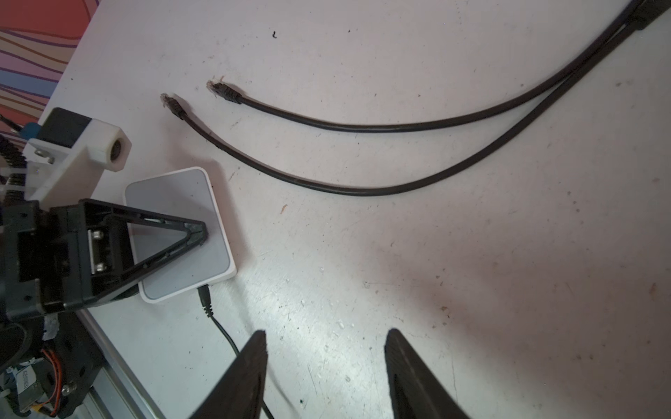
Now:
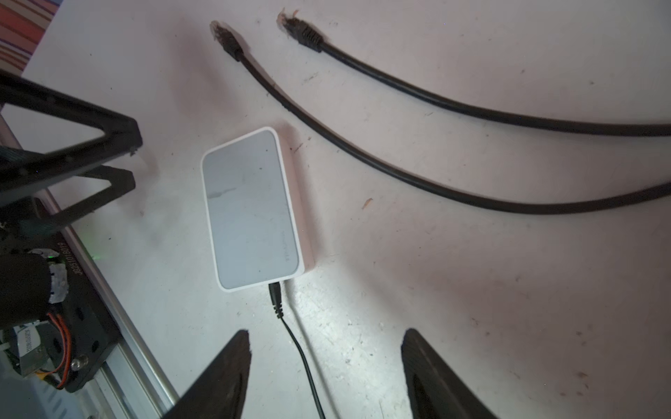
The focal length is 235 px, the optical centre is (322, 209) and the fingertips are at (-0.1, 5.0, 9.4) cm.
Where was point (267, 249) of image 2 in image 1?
[199, 259]
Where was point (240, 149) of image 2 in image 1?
[169, 182]
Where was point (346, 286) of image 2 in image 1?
[274, 277]
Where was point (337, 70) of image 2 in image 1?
[254, 114]
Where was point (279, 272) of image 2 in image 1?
[207, 276]
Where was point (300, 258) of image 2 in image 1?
[231, 262]
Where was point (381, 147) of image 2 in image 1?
[289, 164]
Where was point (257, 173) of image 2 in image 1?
[189, 199]
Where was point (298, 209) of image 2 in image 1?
[230, 223]
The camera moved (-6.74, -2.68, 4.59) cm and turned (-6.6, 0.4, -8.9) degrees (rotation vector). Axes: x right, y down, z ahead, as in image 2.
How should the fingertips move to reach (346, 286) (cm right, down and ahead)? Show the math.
Same point in image 1: (274, 277)
Lens distortion: small
With the camera's turn undone = (274, 277) rotated by (6.6, -0.4, 8.9) degrees = (266, 241)
Parallax in x = 266 - 346 = -80 px
Pixels from centre = 266 - 322 = -56 px
Depth = (focal length * move right - pixels from centre * move ahead) / parallax = (235 * (-6.74) - (-56) * 4.59) / (-80) = (-1583.9 - (-257.04)) / (-80) = -1326.86 / (-80) = 16.6 cm
Right of the camera ≈ 1.7 cm
Down from the camera ≈ 5.1 cm
From the fingertips = (right, down, depth) - fingertips = (1.7, 5.1, 16.6) - (-0.1, 5.0, 9.4) = (1.8, 0.1, 7.2) cm
Between the fingers? no
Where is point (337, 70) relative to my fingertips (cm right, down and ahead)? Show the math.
Same point in image 1: (254, 114)
Lens distortion: small
With the camera's turn undone = (254, 114) rotated by (6.6, -0.4, 8.9) degrees = (267, 70)
Parallax in x = 267 - 337 = -70 px
Pixels from centre = 267 - 322 = -55 px
Depth = (focal length * move right - pixels from centre * move ahead) / parallax = (235 * (-6.74) - (-55) * 4.59) / (-70) = (-1583.9 - (-252.45)) / (-70) = -1331.45 / (-70) = 19.0 cm
Right of the camera ≈ 1.2 cm
Down from the camera ≈ -10.5 cm
From the fingertips = (right, down, depth) - fingertips = (1.2, -10.5, 19.0) - (-0.1, 5.0, 9.4) = (1.3, -15.5, 9.6) cm
Between the fingers? no
